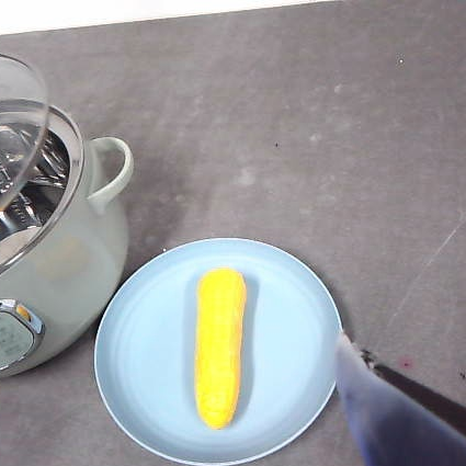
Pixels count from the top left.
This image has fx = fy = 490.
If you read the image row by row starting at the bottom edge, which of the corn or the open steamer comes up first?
The corn.
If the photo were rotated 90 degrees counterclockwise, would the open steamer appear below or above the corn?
Below.
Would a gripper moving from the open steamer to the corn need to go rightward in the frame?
Yes.
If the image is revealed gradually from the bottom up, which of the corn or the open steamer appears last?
The open steamer.
